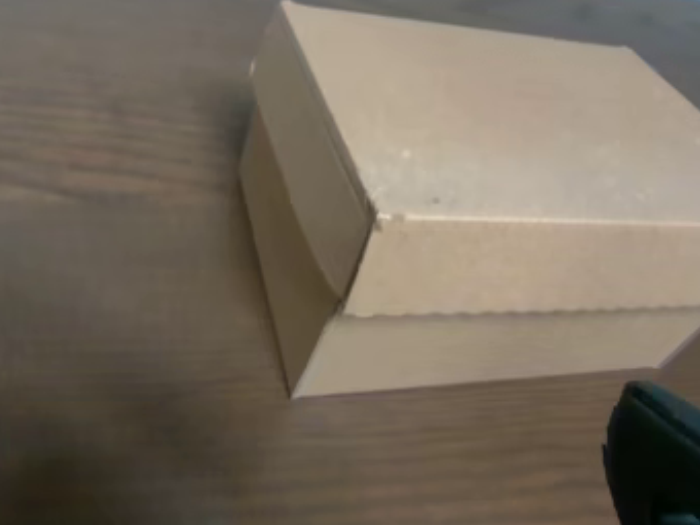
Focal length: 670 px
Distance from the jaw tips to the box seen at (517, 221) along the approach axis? Looking down the gripper's axis, the fingertips are behind the box by 11 centimetres.
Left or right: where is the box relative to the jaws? The side of the gripper that the box is on is the right.
